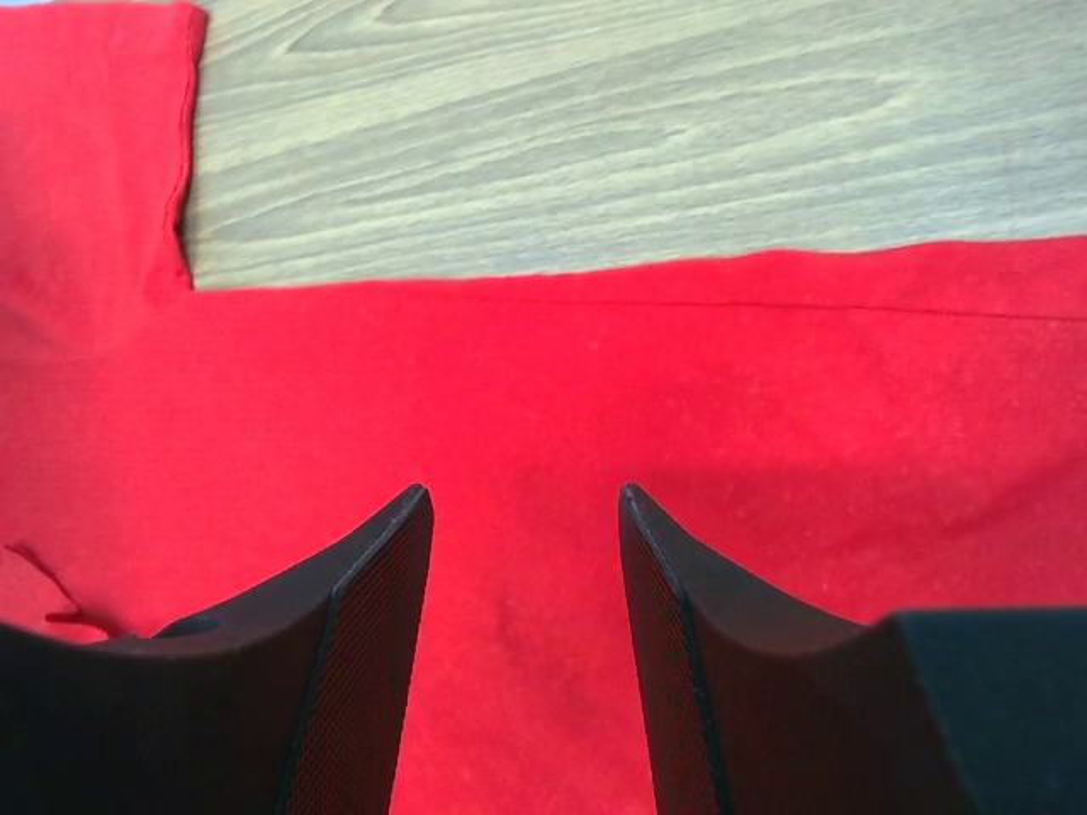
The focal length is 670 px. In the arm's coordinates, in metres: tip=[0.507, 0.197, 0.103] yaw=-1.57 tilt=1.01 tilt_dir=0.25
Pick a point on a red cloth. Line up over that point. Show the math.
Red cloth: pixel (861, 423)
Where the gripper would land: (619, 489)
Error right in the image ≈ 0.076 m
Error up in the image ≈ 0.019 m
Image right, in the arm's axes = (cos(yaw), sin(yaw)) = (cos(-1.57), sin(-1.57)) = (0.001, -1.000)
Image up, in the arm's axes = (-sin(yaw), cos(yaw)) = (1.000, 0.001)
Move = error right · image right + error up · image up = 0.076 · (0.001, -1.000) + 0.019 · (1.000, 0.001) = (0.019, -0.076) m
Goal = tip + move = (0.507, 0.197) + (0.019, -0.076) = (0.526, 0.121) m
Length of the move = √(0.019² + (-0.076)²) = 0.078 m
Lined up already (within 0.02 m)? 0.078 ≥ 0.02, so no
